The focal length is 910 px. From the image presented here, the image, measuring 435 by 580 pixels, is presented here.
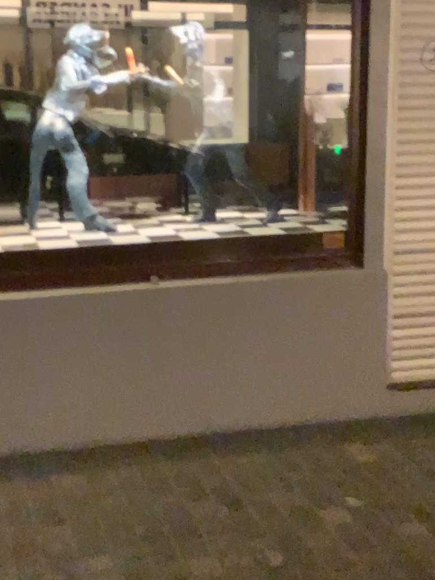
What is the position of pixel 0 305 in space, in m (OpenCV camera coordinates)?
(-0.83, 0.06, 3.47)

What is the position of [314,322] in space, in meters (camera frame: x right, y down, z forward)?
(0.42, 0.14, 3.89)

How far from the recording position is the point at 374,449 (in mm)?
3711

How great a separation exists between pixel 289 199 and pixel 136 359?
1364 millimetres

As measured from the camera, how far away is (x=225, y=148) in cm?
404

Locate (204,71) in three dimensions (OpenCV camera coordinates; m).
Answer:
(-0.06, -0.95, 3.87)

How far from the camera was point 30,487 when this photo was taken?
3335 millimetres

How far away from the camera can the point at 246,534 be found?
3.04 meters

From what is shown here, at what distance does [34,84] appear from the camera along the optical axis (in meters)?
3.49

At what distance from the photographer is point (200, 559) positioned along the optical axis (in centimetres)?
289

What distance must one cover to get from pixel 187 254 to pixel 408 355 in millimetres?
1130

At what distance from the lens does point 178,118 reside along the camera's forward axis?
3.94 m

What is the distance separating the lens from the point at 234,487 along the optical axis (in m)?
3.36

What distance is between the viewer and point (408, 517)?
3.18 m
